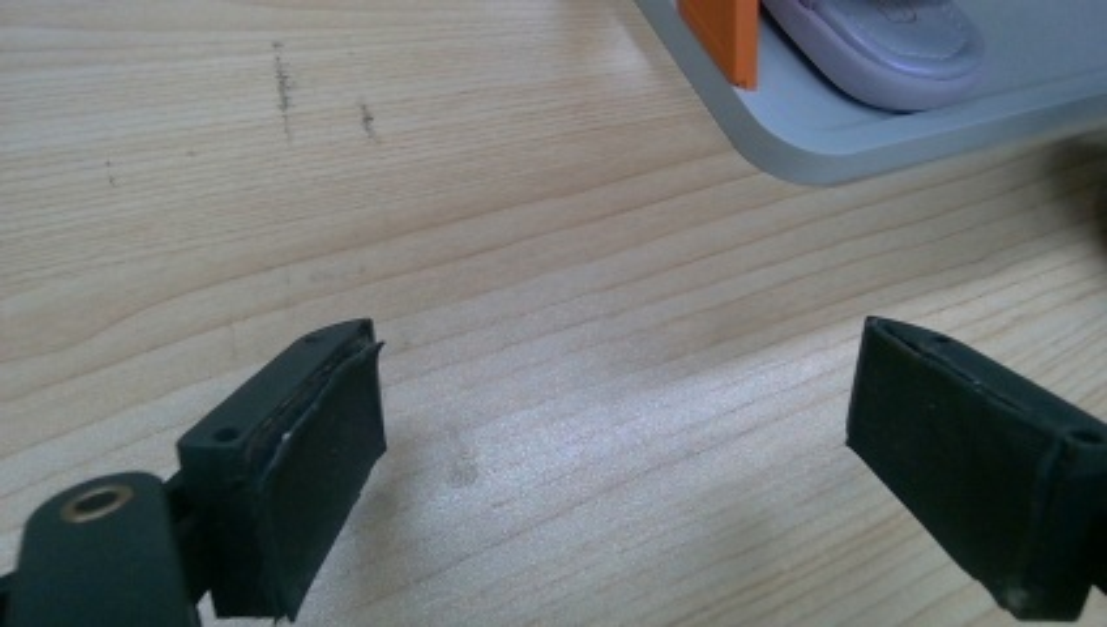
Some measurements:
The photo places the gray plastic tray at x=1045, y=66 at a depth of 7.3in.
